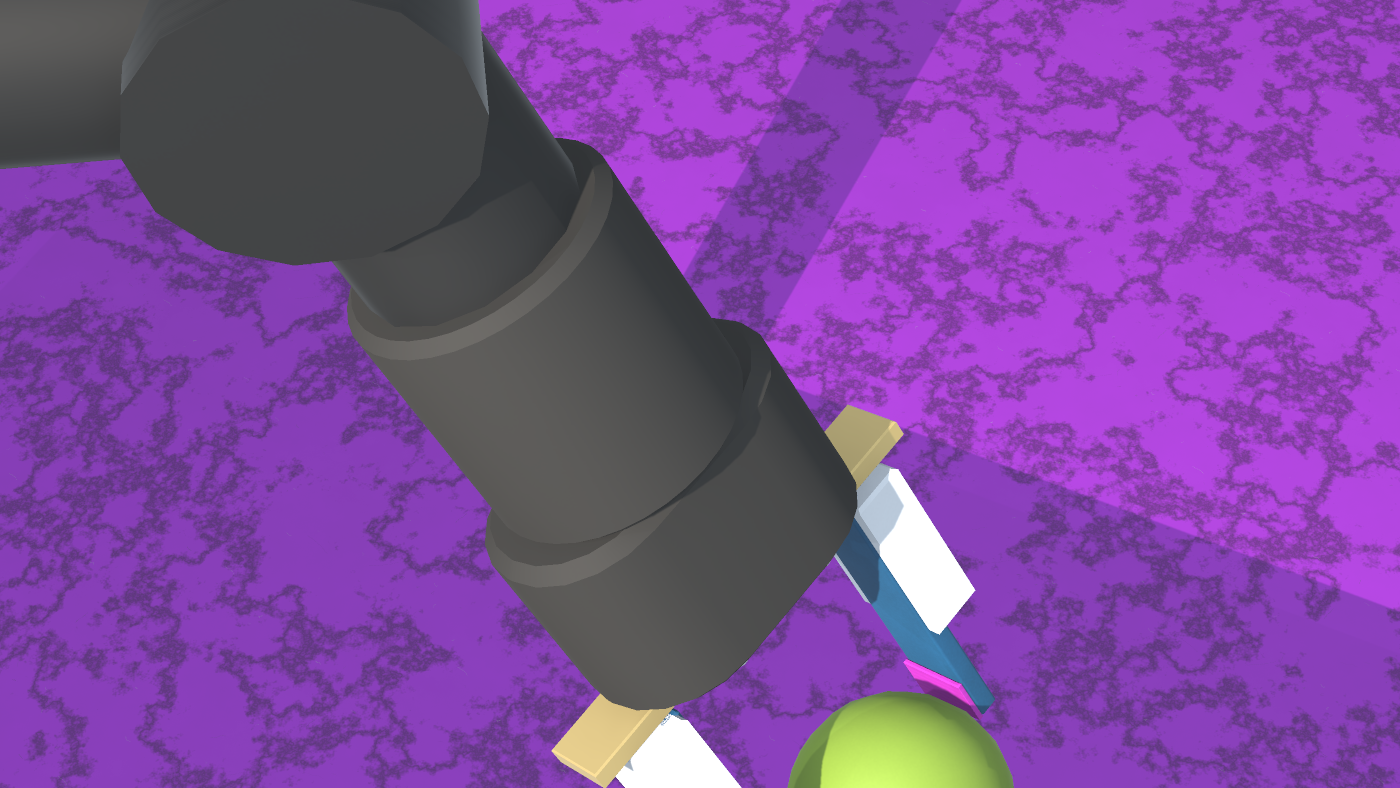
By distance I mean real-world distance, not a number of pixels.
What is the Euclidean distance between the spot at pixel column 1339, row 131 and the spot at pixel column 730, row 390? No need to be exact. Estimated: 175 centimetres.
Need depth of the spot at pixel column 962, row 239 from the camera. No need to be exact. Approximately 214 centimetres.
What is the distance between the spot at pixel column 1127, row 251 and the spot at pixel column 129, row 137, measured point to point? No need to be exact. Straight line: 171 centimetres.
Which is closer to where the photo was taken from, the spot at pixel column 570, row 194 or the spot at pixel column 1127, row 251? The spot at pixel column 570, row 194.
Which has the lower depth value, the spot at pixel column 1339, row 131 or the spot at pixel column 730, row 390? The spot at pixel column 730, row 390 is nearer.
